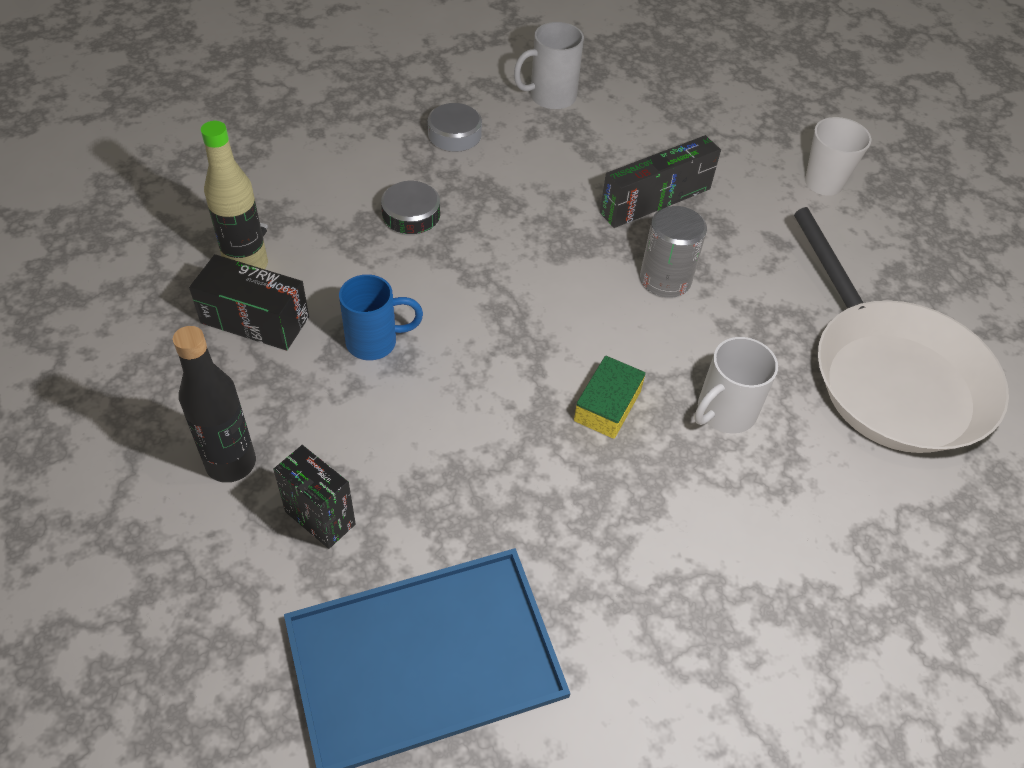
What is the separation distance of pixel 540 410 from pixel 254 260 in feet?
1.47

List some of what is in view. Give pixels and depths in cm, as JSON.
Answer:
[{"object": "box", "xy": [659, 181], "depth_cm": 140.5}, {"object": "bottle", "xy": [212, 410], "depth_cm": 102.8}]

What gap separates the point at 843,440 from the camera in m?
1.22

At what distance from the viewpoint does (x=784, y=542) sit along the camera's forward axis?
1125mm

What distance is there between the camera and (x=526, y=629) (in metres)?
1.04

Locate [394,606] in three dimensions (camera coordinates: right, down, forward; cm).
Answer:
(-12.8, 24.2, 105.1)

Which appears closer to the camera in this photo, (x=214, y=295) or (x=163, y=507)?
(x=163, y=507)

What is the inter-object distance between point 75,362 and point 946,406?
1.12 m

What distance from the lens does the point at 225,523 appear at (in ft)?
3.63

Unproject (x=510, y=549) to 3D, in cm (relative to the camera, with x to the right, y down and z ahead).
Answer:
(-0.2, 18.6, 108.9)

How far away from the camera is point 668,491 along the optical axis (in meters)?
1.16

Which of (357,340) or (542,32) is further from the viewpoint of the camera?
(542,32)

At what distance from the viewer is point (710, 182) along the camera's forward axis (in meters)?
1.48

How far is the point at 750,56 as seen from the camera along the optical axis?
5.615 ft

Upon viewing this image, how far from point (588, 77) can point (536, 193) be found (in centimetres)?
31.2

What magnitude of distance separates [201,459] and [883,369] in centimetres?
88.2

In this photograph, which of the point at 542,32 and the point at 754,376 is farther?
the point at 542,32

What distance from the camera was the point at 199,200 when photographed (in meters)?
1.42
